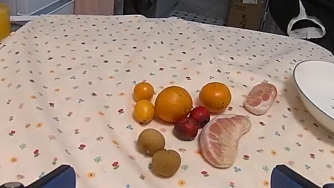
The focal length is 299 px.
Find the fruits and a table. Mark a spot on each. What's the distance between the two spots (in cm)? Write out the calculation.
Fruits: at (177, 118), depth ≈ 33.8 cm
Table: at (98, 70), depth ≈ 41.8 cm
Gap across the image ≈ 13.0 cm
Depth gap = 41.8 − 33.8 = 8.0 cm
Total distance = √(gap across the image² + depth gap²) = √(13.0² + 8.0²) = 15.3 cm
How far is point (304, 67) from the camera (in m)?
0.455
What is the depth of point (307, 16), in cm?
122.1
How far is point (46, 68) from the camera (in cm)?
40.7
